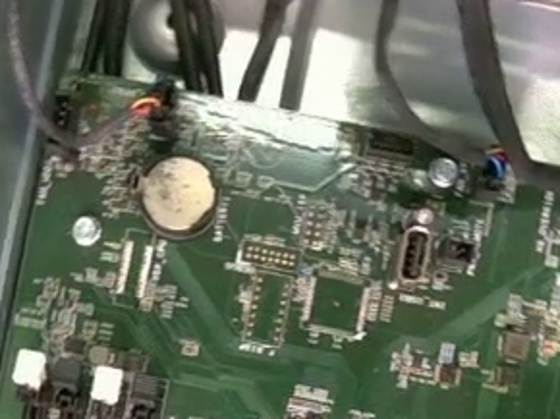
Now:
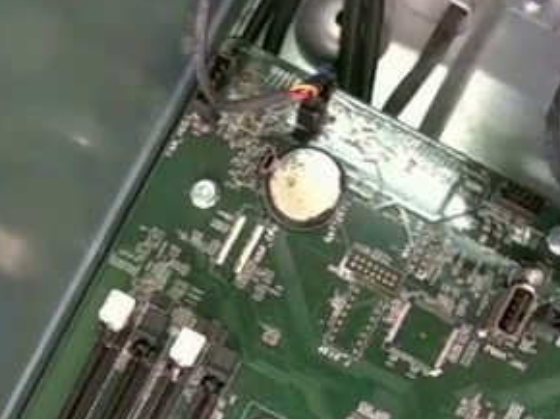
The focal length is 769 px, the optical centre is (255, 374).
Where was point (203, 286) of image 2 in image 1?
[112, 319]
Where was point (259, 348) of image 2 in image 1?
[183, 363]
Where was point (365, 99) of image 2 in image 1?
[216, 92]
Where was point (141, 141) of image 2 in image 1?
[9, 199]
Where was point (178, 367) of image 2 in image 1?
[106, 406]
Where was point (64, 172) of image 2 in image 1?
out of view
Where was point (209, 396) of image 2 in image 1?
out of view
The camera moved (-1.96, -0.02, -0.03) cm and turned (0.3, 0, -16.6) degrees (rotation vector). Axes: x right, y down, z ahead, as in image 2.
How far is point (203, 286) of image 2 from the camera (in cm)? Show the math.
Same point in image 1: (112, 319)
Lens distortion: small
With the camera's turn undone = (112, 319) rotated by (-0.3, 0, 16.6) degrees = (133, 284)
Shift in x = 133 − 203 = -70 px
Pixels from centre = 133 − 255 = -122 px
Depth = (focal length × move right − pixels from centre × move ahead) / shift = (769 × (-1.96) − (-122) × (-0.03)) / (-70) = (-1507.24 − 3.66) / (-70) = -1510.9 / (-70) = 21.6 cm
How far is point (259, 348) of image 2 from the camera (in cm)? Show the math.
Same point in image 1: (183, 363)
Lens distortion: small
With the camera's turn undone = (183, 363) rotated by (-0.3, 0, 16.6) degrees = (189, 347)
Shift in x = 189 − 259 = -70 px
Pixels from centre = 189 − 255 = -66 px
Depth = (focal length × move right − pixels from centre × move ahead) / shift = (769 × (-1.96) − (-66) × (-0.03)) / (-70) = (-1507.24 − 1.98) / (-70) = -1509.22 / (-70) = 21.6 cm
